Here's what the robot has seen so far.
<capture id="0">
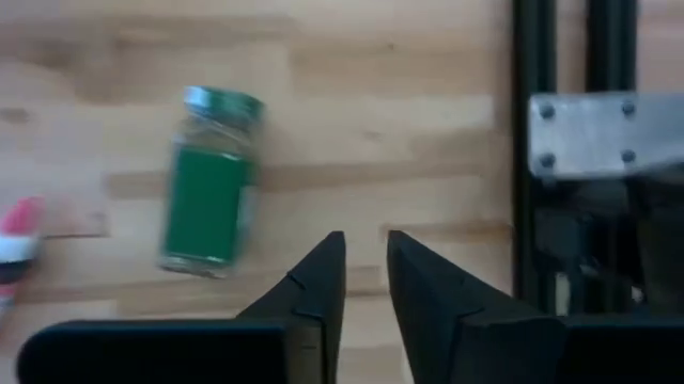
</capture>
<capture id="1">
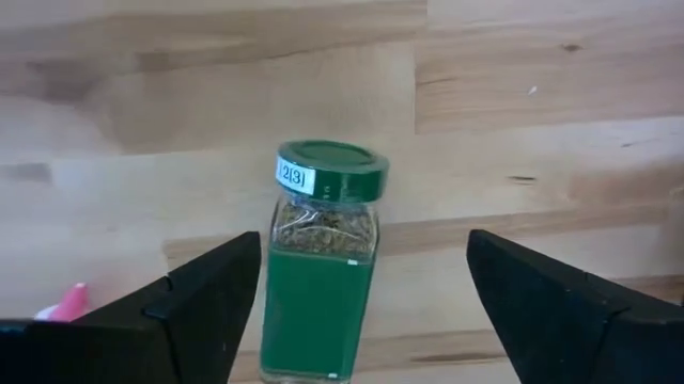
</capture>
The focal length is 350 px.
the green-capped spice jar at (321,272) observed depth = 13.6 cm
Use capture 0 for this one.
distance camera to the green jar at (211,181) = 19.6 cm
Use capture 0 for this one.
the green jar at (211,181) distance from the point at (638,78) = 28.7 cm
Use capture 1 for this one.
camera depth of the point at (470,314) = 19.5 cm
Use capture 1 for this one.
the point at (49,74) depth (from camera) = 15.3 cm
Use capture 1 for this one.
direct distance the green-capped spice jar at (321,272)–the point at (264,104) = 7.9 cm
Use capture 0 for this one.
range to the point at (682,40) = 23.5 cm
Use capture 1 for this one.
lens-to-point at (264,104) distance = 15.7 cm
